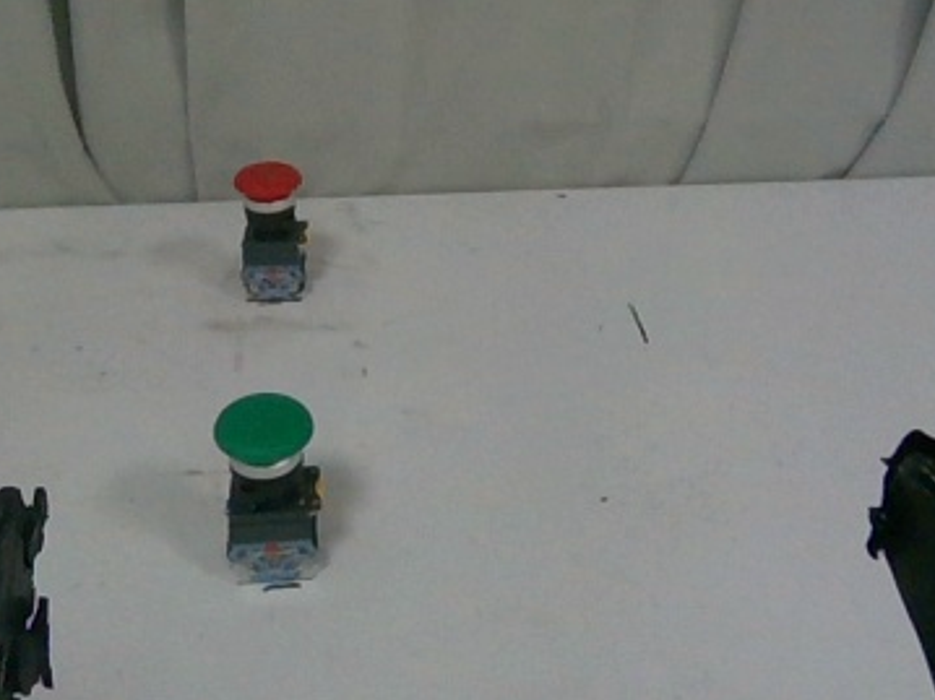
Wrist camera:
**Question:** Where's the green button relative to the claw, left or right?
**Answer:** Left

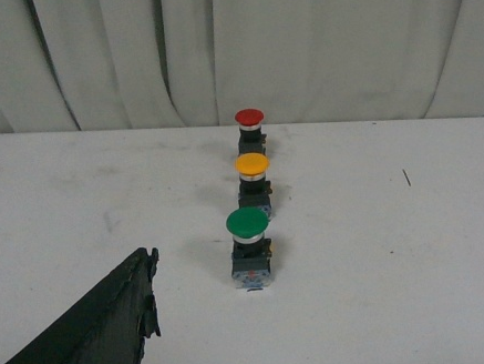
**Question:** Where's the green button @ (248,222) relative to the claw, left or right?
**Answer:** Left

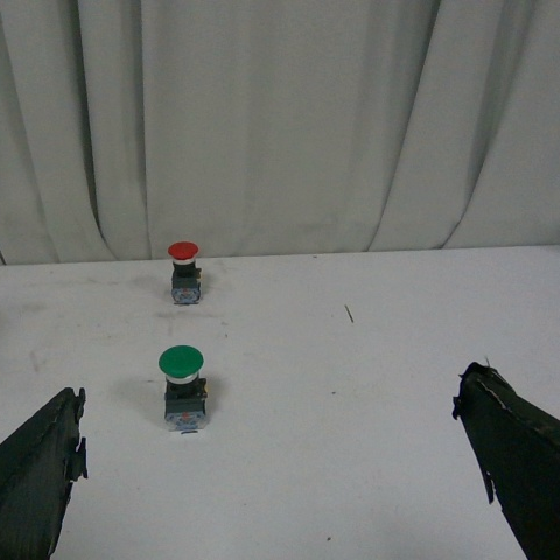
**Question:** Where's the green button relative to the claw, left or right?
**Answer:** Left

